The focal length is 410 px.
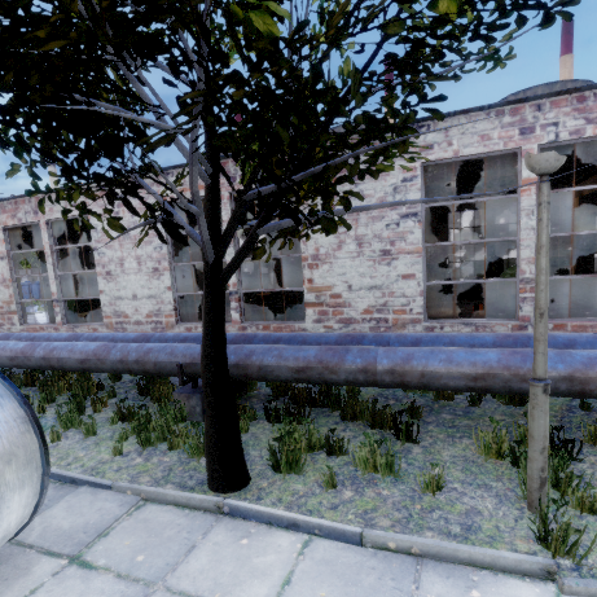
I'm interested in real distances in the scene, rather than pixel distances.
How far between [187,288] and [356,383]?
17.9 m

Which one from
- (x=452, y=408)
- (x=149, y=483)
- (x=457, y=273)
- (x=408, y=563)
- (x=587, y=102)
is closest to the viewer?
(x=408, y=563)

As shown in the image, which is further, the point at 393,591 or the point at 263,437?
the point at 263,437

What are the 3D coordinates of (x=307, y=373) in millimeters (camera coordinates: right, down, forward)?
(130, 1118, 5995)

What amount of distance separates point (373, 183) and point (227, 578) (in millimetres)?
7421

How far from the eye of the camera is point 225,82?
2.48m

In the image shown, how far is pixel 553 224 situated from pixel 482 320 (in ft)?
41.8

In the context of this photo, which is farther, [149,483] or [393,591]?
[149,483]

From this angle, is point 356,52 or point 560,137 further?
point 560,137

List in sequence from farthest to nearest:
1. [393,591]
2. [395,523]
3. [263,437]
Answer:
[263,437]
[395,523]
[393,591]

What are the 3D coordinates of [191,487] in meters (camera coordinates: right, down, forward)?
(-1.29, 2.28, 4.79)

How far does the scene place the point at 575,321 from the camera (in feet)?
25.1

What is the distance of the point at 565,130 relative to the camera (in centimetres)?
742

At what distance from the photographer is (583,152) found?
33.6ft

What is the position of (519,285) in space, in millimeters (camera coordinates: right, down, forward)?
(4141, -209, 7898)

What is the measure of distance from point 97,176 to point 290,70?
164 centimetres

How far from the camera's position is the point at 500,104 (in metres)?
7.57

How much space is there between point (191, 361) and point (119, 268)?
5921mm

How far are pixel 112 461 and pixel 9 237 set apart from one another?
1083 cm

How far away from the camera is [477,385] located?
519cm

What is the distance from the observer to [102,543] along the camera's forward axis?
12.7 feet

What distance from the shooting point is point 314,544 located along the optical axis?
3.68 m

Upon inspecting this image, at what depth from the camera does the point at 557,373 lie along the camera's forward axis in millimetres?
4843
